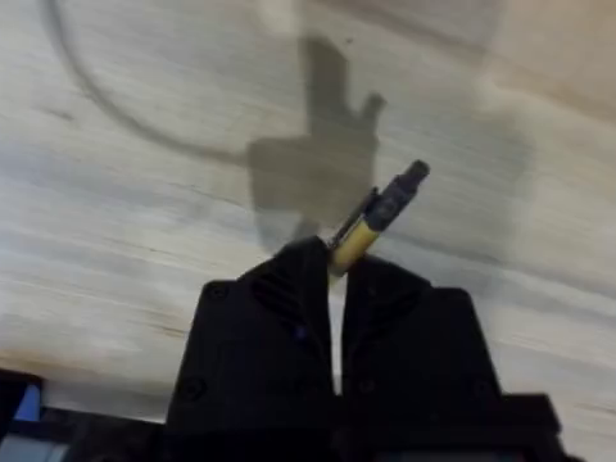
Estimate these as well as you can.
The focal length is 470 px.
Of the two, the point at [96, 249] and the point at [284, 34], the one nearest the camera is the point at [284, 34].
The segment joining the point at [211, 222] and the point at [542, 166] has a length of 15.4cm.
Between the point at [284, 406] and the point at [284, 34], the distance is 12.4cm.
